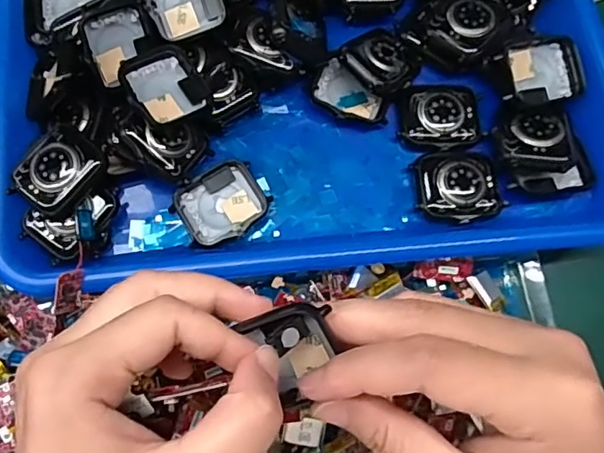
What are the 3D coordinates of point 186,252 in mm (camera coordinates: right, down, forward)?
(-60, 13, 274)

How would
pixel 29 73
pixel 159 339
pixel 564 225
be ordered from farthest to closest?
pixel 564 225 → pixel 29 73 → pixel 159 339

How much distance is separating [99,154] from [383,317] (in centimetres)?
15.1

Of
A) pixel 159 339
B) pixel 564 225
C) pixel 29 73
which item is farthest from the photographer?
pixel 564 225

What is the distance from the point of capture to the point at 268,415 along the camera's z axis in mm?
168

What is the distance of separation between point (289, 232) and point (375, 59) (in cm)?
10.3

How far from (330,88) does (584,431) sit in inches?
7.87

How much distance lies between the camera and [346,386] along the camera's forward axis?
0.184 meters

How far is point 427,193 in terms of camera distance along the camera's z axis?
30.1 centimetres

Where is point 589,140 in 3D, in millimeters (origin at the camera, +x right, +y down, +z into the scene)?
(149, -47, 317)

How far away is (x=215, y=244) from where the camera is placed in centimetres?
27.2

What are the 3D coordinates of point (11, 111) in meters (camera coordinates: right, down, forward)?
(-0.149, -0.059, 0.258)

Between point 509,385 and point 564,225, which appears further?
point 564,225

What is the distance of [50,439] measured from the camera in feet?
0.486

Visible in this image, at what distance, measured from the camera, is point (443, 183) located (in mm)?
299

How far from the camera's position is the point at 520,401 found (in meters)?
0.176

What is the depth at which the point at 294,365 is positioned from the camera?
20.9 cm

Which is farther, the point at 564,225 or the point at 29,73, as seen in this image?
the point at 564,225

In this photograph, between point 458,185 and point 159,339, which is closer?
point 159,339

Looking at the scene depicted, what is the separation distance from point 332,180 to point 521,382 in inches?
5.91

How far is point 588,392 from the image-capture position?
0.177m

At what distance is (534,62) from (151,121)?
0.212 metres
